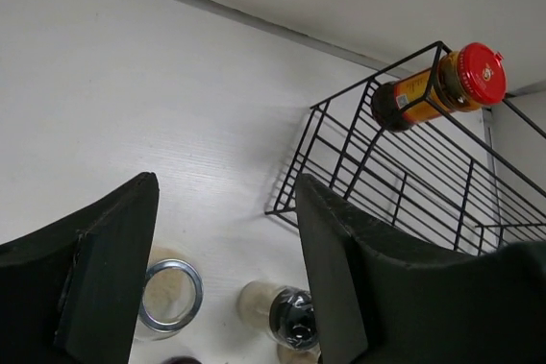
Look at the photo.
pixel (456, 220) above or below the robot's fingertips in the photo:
below
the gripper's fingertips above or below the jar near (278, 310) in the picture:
above
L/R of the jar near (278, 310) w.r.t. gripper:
right
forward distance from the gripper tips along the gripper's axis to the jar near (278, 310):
1.2 inches
